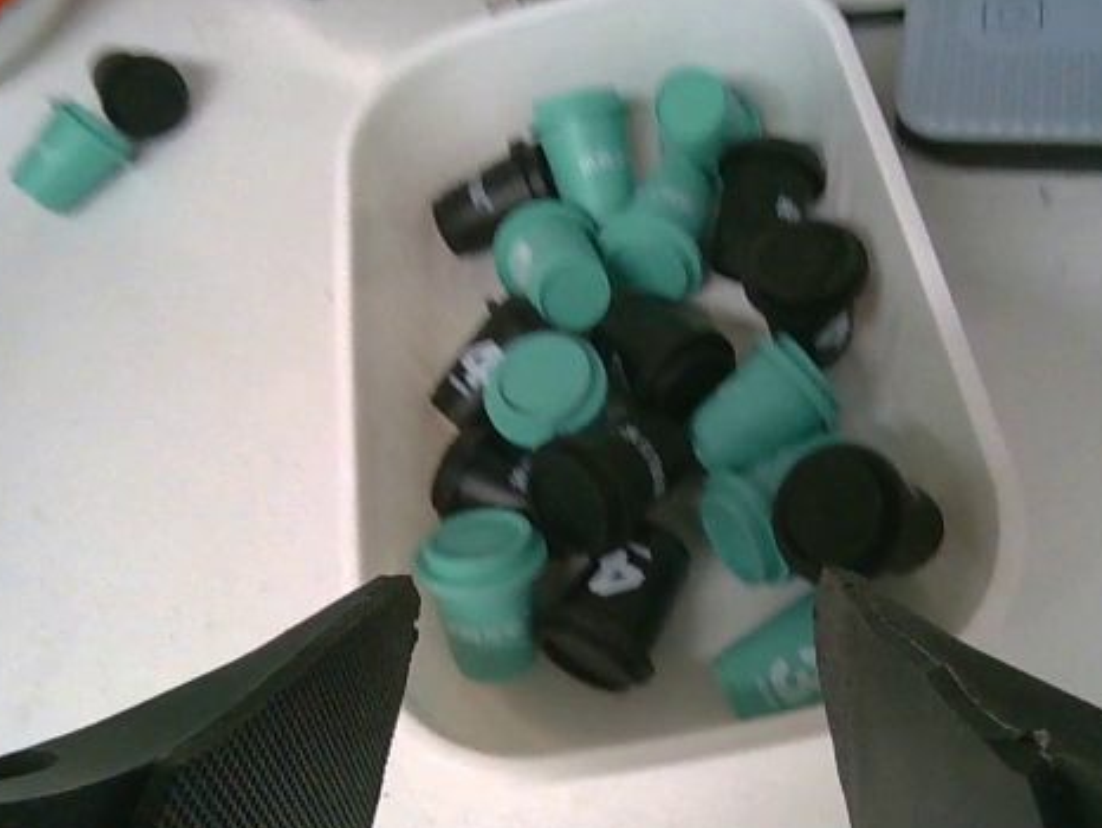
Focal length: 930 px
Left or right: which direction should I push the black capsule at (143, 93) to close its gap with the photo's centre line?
right
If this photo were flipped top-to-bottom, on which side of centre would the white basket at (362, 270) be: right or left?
left
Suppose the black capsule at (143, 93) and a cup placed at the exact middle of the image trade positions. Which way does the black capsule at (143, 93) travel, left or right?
right
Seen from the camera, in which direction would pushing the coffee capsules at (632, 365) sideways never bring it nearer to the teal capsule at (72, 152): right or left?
right
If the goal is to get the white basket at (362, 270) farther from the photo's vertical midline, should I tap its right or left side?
right
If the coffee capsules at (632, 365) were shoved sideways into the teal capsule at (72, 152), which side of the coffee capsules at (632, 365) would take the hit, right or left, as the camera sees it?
left
